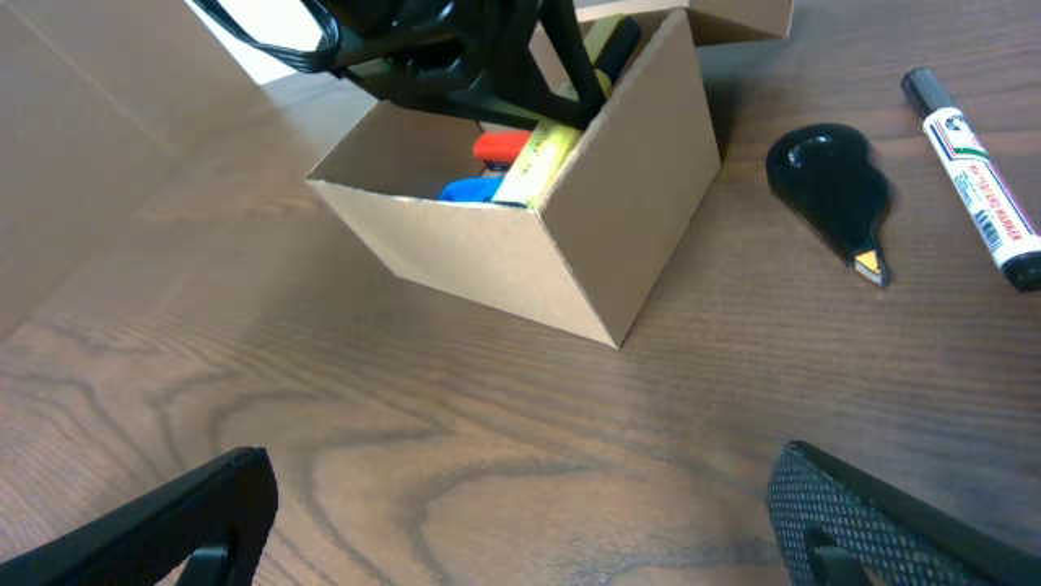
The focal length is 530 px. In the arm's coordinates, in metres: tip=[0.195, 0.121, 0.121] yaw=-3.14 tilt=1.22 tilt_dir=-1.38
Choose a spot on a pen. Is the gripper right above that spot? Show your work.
Pen: pixel (1006, 228)
Where the gripper would land: below the picture
Error right in the picture ≈ 0.150 m
Error up in the picture ≈ 0.116 m
Picture right, in the arm's axes = (cos(yaw), sin(yaw)) = (cos(-3.14), sin(-3.14)) = (-1.000, -0.002)
Picture up, in the arm's axes = (-sin(yaw), cos(yaw)) = (0.002, -1.000)
Move = error right × picture right + error up × picture up = 0.150 × (-1.000, -0.002) + 0.116 × (0.002, -1.000) = (-0.150, -0.116) m
Target = tip + move = (0.195, 0.121) + (-0.150, -0.116) = (0.045, 0.005) m
Length of the move = √((-0.150)² + (-0.116)²) = 0.190 m
Lined up (within 0.02 m)? 0.190 ≥ 0.02, so no
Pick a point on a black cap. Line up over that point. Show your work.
Black cap: pixel (931, 98)
Where the gripper would land: below the picture
Error right in the picture ≈ 0.166 m
Error up in the picture ≈ 0.205 m
Picture right, in the arm's axes = (cos(yaw), sin(yaw)) = (cos(-3.14), sin(-3.14)) = (-1.000, -0.002)
Picture up, in the arm's axes = (-sin(yaw), cos(yaw)) = (0.002, -1.000)
Move = error right × picture right + error up × picture up = 0.166 × (-1.000, -0.002) + 0.205 × (0.002, -1.000) = (-0.166, -0.205) m
Target = tip + move = (0.195, 0.121) + (-0.166, -0.205) = (0.029, -0.084) m
Length of the move = √((-0.166)² + (-0.205)²) = 0.264 m
Lined up to begin with (within 0.02 m)? 0.264 ≥ 0.02, so no
